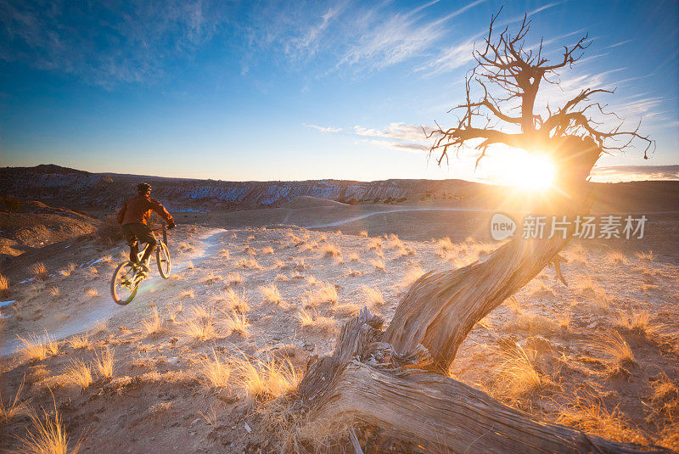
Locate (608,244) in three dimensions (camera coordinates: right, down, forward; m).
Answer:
(16.76, 1.11, 17.00)

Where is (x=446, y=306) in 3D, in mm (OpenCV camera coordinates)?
(1385, 1029, 3516)

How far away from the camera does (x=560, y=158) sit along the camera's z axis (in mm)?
3385

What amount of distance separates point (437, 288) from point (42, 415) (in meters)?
4.94

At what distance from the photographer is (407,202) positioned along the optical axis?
6281 cm

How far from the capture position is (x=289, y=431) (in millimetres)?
2471

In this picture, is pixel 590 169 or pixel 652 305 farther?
pixel 652 305

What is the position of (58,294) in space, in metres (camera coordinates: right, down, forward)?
(-9.05, 2.18, 8.77)

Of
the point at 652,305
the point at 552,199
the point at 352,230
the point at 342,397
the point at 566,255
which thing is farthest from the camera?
the point at 352,230

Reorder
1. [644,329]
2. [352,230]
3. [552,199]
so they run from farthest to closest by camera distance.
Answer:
[352,230] > [644,329] > [552,199]

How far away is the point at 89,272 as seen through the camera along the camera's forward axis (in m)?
10.7

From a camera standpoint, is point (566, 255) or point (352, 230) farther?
point (352, 230)

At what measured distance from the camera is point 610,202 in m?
48.7

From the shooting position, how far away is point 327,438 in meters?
2.41

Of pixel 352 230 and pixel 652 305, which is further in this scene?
pixel 352 230

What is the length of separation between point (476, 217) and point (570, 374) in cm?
3274

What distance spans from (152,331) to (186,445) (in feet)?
11.9

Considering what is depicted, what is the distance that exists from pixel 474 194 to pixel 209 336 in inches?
3386

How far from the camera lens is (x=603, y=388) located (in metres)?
3.15

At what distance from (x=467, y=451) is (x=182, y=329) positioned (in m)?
5.56

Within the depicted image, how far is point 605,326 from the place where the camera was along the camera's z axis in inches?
187

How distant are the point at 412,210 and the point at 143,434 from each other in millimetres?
42579

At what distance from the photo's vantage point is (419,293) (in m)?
3.78
